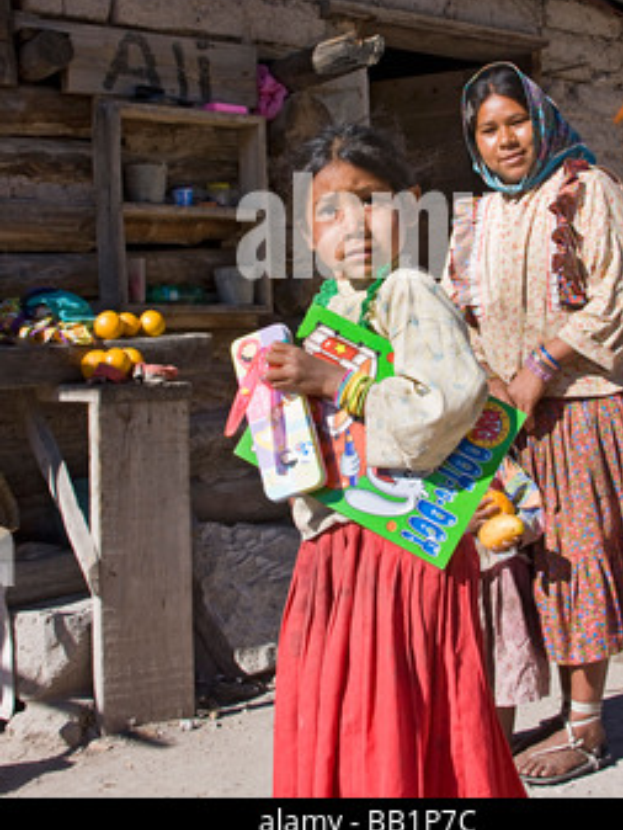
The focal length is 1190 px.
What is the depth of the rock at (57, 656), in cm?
393.4
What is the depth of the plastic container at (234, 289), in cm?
493.4
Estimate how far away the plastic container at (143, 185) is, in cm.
471.1
